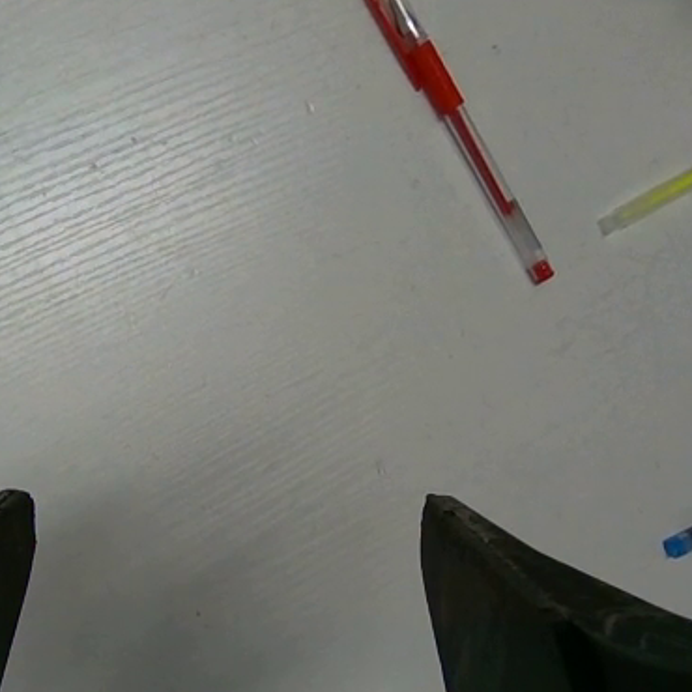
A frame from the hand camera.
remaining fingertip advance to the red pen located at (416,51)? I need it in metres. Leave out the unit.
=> 0.229
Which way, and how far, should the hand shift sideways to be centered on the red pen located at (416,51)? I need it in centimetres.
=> right by 7.2
